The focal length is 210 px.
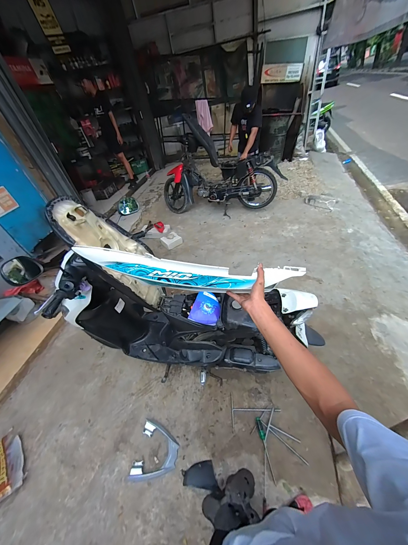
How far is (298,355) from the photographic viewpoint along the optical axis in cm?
44.2

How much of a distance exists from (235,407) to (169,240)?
1.879 m

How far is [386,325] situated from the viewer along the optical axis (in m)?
1.587

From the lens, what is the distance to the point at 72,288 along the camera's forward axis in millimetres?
869

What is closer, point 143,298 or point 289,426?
point 143,298

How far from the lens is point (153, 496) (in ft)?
3.457

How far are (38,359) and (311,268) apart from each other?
2.580 metres

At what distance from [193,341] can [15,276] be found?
0.966m

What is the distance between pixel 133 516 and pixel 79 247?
1320 millimetres

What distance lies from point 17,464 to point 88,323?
87.9 centimetres

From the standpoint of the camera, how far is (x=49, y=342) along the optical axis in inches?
67.17

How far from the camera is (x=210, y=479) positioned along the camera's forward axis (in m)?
1.088

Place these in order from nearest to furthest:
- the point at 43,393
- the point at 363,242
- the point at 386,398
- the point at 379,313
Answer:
the point at 386,398
the point at 43,393
the point at 379,313
the point at 363,242

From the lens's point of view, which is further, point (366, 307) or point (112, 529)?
point (366, 307)

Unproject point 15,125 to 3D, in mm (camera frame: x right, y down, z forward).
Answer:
(-1704, -1327, 1860)

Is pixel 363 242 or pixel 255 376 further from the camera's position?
pixel 363 242

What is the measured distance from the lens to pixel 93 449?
47.49 inches

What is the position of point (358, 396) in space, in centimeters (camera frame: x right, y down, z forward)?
(97.1, 77.5, 129.0)

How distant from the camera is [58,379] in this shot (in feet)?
5.077

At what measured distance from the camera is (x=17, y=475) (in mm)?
1123

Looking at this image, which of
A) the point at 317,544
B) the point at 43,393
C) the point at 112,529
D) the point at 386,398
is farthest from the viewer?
the point at 43,393

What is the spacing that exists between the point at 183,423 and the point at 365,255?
2310 mm

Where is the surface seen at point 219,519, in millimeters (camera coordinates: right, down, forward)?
(64, 1008, 842)
